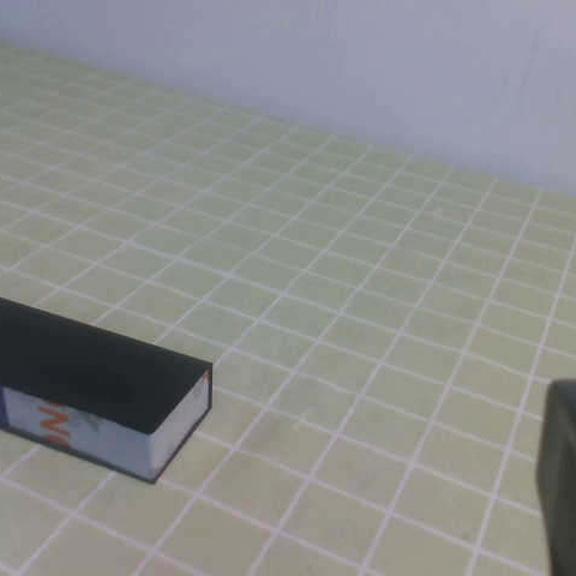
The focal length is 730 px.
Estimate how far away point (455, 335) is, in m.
0.545
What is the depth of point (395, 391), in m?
0.486
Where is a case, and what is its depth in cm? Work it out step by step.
Location: (65, 366)
Endpoints: (49, 446), (87, 324)
Size in pixels = sqrt((87 - 49)^2 + (446 - 324)^2) = 128 px
Actual size: about 7.6 cm
Distance = focal length * actual size / size in pixels = 730 * 7.6 / 128 = 43.3 cm
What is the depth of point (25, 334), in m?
0.441
